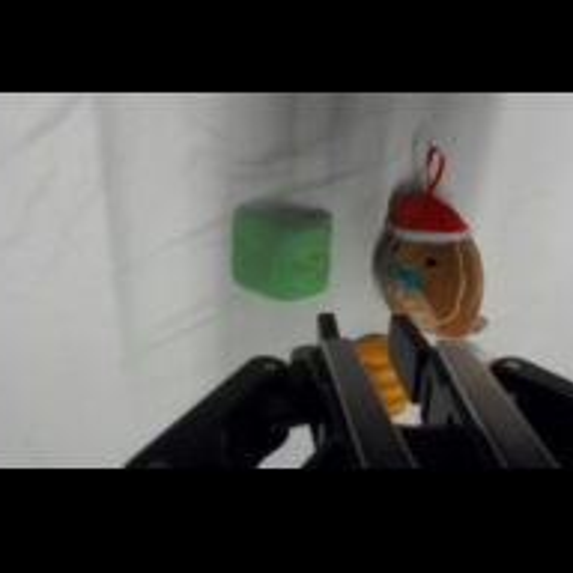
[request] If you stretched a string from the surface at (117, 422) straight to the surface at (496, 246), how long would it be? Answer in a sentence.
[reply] distance from the surface at (117, 422) to the surface at (496, 246) is roughly 491 millimetres
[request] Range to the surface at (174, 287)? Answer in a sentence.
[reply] Measured from the camera, the surface at (174, 287) is 395 millimetres away.
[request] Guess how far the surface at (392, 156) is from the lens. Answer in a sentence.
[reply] The estimated depth of the surface at (392, 156) from the camera is 356 millimetres.
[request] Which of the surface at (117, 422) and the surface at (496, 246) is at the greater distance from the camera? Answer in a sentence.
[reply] Between the surface at (496, 246) and the surface at (117, 422), the one that lies farther from the camera is the surface at (117, 422).
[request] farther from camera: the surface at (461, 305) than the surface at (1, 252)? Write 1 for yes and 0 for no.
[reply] 0
